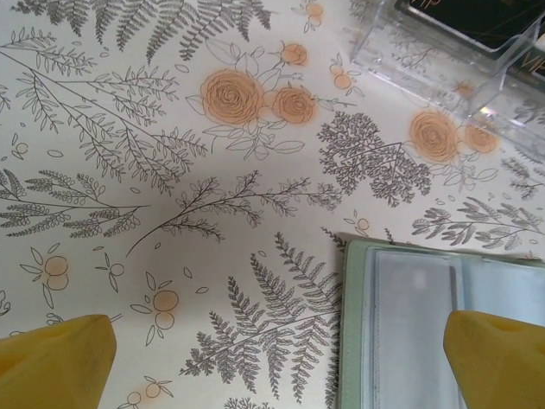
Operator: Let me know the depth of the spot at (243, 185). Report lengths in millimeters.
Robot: 203 millimeters.
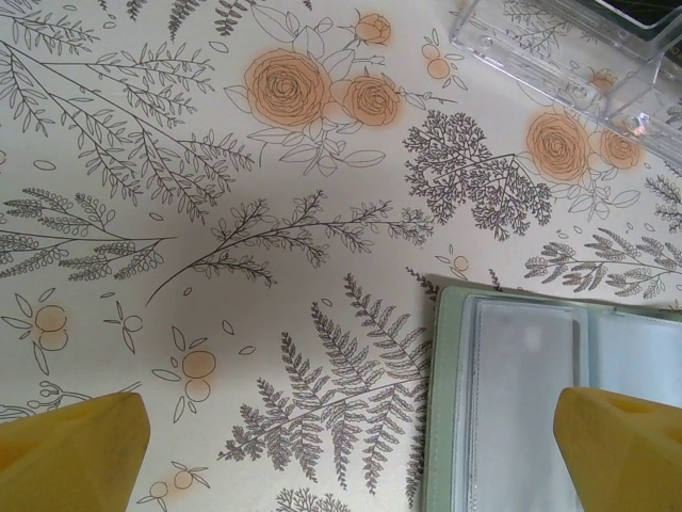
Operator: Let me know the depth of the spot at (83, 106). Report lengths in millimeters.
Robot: 173 millimeters.
